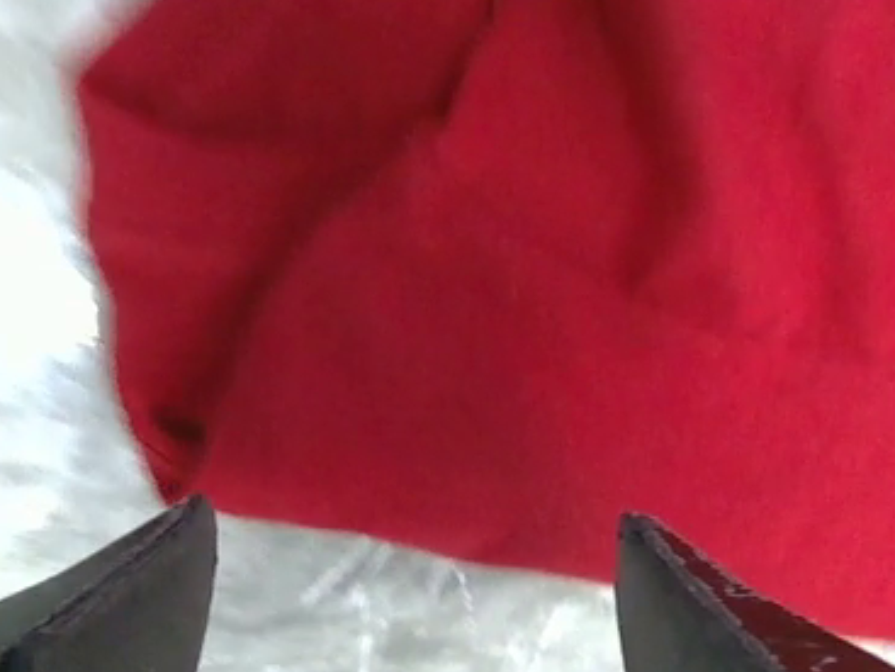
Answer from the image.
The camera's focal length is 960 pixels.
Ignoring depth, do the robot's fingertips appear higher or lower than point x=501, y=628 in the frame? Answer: Higher
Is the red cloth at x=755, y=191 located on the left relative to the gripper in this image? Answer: No
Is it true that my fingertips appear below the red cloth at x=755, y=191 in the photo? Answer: Yes
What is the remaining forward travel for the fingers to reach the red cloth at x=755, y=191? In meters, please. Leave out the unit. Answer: 0.091
